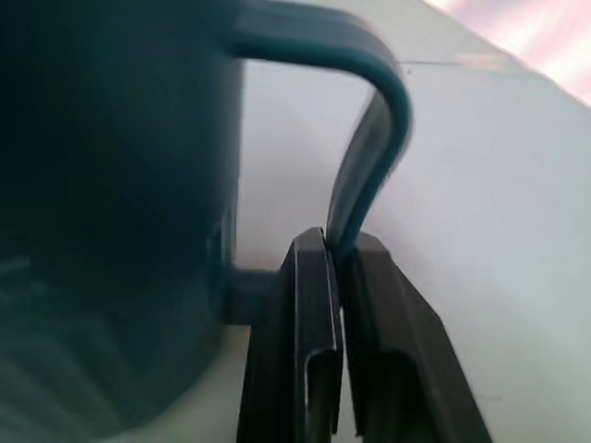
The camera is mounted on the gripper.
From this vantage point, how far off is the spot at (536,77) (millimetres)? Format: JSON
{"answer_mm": 314}
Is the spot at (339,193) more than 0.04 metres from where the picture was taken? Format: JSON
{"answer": true}
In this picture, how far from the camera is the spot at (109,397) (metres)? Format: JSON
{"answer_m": 0.078}
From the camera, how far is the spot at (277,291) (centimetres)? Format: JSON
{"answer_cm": 6.8}
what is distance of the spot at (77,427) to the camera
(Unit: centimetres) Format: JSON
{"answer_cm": 7.9}
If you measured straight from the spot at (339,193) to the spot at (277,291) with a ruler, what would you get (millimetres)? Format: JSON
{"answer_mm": 23}
